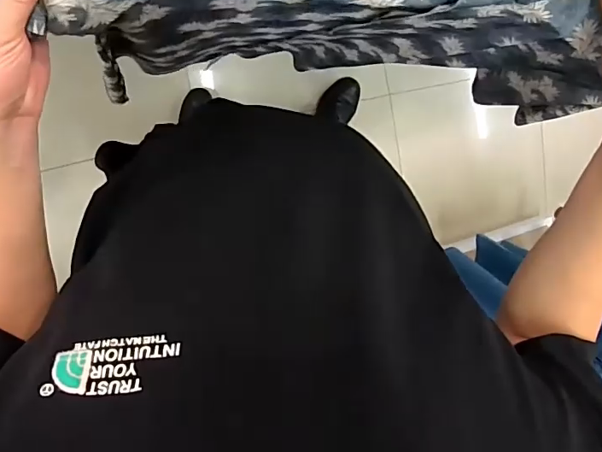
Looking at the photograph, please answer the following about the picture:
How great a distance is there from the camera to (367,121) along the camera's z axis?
1595mm

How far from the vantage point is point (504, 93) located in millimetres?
594

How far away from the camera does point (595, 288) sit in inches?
15.93

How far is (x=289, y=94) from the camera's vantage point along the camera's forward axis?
1626 millimetres

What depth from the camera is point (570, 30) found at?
38.8 cm

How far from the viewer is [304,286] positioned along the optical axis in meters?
0.277

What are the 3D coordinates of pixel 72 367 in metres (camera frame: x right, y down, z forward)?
(-0.111, 0.073, 0.238)

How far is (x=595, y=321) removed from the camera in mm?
423

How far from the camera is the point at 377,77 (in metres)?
1.573

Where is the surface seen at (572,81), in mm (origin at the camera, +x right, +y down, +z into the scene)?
(281, -133, 463)

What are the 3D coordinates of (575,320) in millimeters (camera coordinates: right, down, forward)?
(248, 83, 412)

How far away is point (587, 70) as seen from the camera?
430mm
